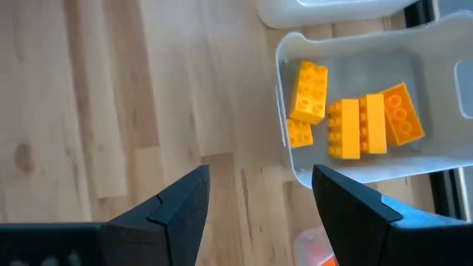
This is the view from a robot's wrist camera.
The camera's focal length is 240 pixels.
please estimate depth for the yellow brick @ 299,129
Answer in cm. 26.2
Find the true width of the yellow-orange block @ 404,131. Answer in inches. 1.3
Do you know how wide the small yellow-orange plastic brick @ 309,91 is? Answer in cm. 3.4
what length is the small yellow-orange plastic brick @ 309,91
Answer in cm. 6.5
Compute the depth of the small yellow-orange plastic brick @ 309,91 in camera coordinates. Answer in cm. 24.7
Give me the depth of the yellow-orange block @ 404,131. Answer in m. 0.269
